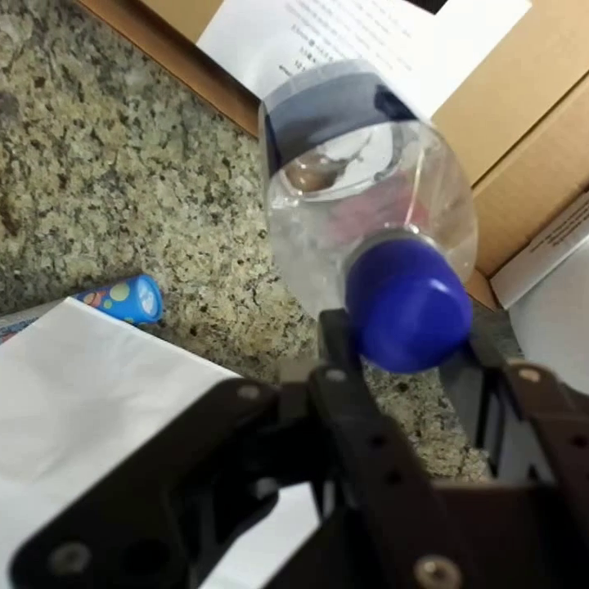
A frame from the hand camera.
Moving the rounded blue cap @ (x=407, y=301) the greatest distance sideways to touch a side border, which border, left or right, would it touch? left
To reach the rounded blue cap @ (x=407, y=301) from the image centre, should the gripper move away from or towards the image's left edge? away from
